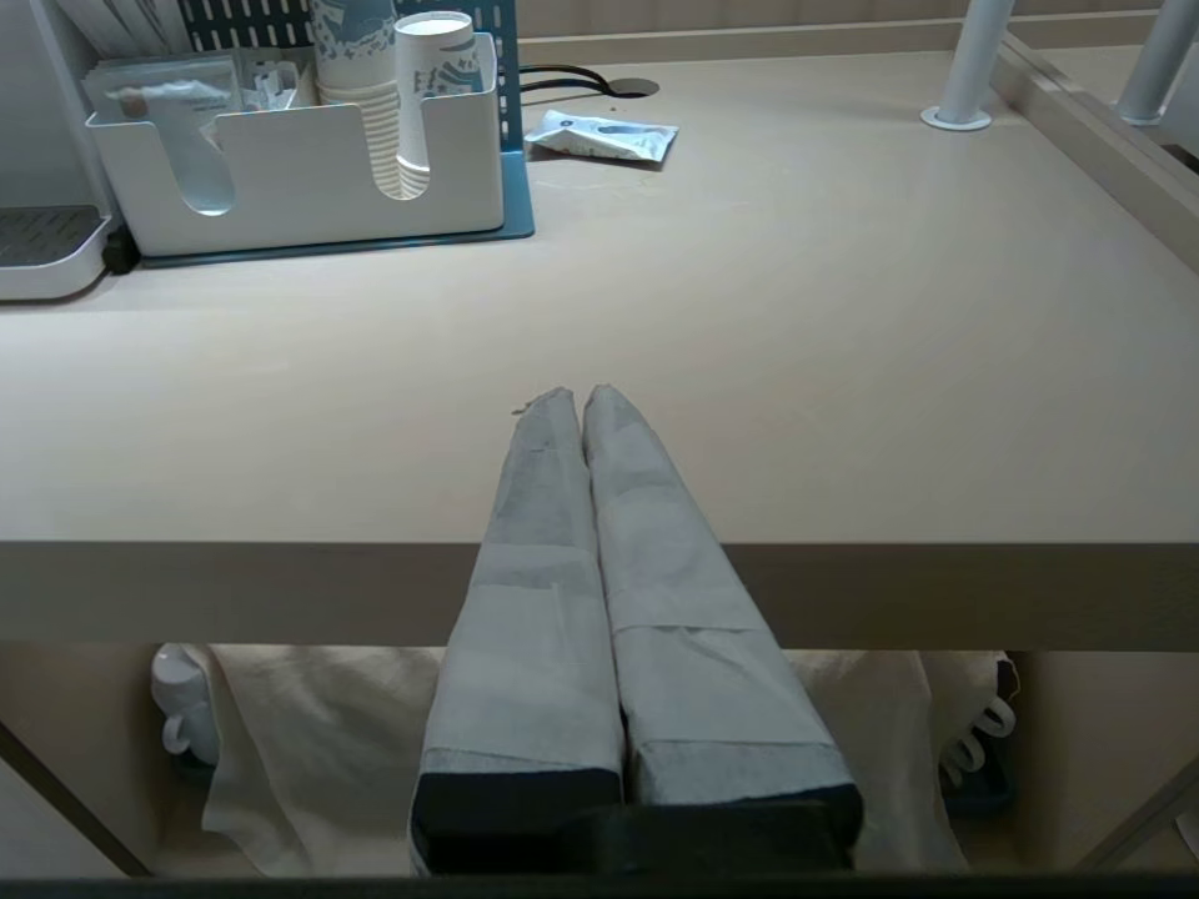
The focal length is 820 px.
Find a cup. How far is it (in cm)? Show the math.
Location: (440, 73)
Endpoints: (398, 90), (483, 86)
Size in pixels = √((483 - 398)² + (90 - 86)²) = 85 px
Real size ≈ 5.9 cm
Depth = focal length × real size / size in pixels = 820 × 5.9 / 85 = 56.9 cm
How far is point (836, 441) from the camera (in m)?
0.435
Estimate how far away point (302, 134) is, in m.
0.563
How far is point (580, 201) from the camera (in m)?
0.662
